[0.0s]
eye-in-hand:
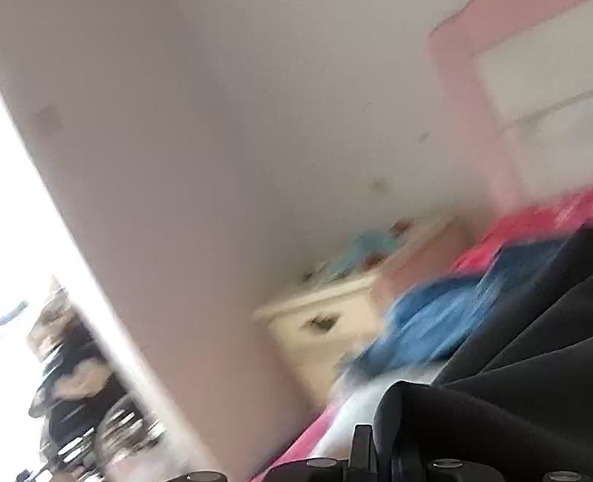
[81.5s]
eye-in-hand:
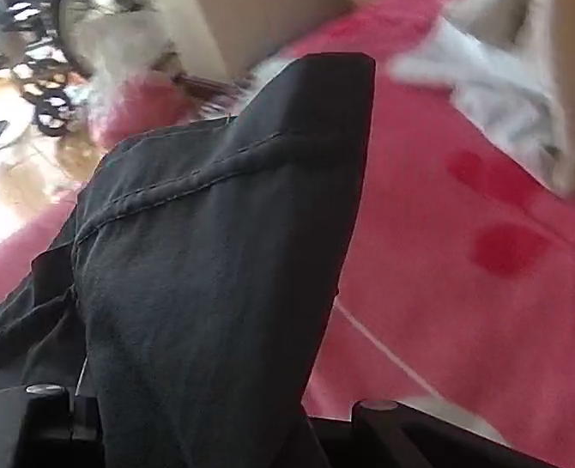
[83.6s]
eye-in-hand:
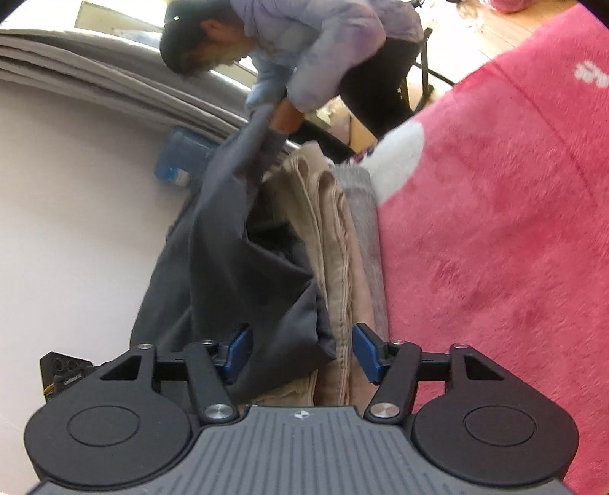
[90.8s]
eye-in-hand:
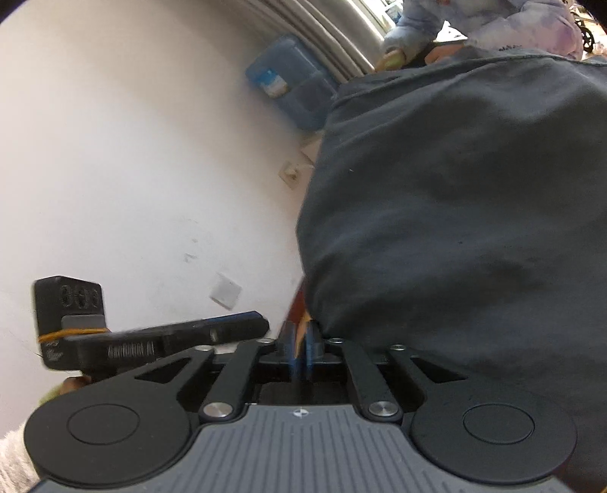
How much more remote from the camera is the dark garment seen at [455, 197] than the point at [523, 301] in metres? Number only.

0.03

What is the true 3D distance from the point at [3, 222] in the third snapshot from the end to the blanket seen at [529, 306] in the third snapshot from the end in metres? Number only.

1.60

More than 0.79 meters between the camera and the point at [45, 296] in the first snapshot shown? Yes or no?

yes

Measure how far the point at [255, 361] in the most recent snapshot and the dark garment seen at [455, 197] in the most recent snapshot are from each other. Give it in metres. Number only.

0.11

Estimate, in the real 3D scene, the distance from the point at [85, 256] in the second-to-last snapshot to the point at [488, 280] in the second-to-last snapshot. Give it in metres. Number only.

1.08

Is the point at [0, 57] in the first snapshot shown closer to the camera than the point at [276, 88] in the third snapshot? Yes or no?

no

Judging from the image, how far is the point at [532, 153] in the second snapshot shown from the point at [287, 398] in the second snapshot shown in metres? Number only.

0.38

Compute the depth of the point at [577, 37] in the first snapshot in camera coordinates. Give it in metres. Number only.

0.95

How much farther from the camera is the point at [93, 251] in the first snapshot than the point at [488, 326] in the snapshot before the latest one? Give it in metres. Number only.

1.39

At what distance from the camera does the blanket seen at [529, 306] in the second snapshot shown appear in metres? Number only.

0.35

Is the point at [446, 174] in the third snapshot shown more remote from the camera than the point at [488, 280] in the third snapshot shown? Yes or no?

yes

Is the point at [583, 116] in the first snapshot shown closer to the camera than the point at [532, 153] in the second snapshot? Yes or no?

no

